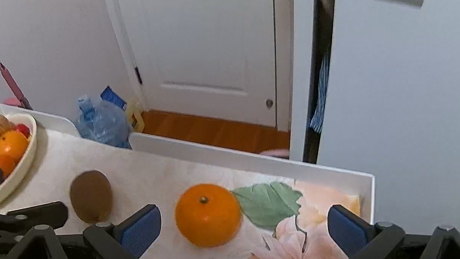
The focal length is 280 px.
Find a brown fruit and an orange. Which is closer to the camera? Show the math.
Brown fruit: at (90, 189), depth ≈ 26.3 cm
Orange: at (208, 212), depth ≈ 22.8 cm
Compare the depths: 22.8 < 26.3
Answer: orange
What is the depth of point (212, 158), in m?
0.30
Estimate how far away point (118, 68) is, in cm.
138.7
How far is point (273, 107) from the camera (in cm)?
135.9
